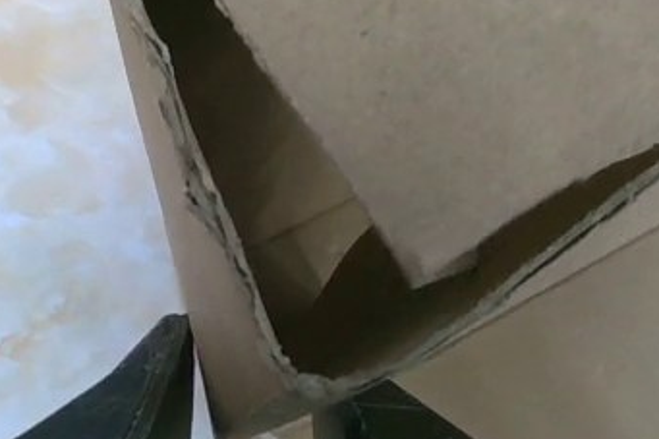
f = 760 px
If the gripper is at the image centre, which way, left or right, must it move in the image to get away from the cardboard box located at column 487, row 43? Answer: left
If this photo were printed and then turned round through a full circle, which side would the cardboard box located at column 487, row 43 be on, left or right? Answer: right
